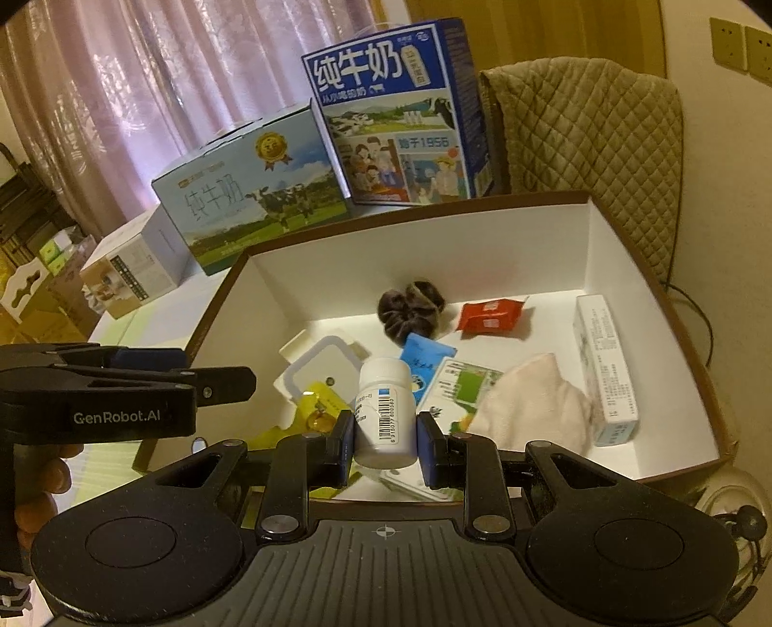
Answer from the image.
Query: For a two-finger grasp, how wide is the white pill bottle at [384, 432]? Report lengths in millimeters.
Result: About 23 mm
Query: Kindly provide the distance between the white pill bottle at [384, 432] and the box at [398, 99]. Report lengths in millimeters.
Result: About 448 mm
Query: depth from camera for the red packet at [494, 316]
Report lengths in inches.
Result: About 12.5 in
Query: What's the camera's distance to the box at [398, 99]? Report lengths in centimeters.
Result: About 40.8 cm
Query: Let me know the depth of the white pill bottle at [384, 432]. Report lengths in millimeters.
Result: About 126 mm
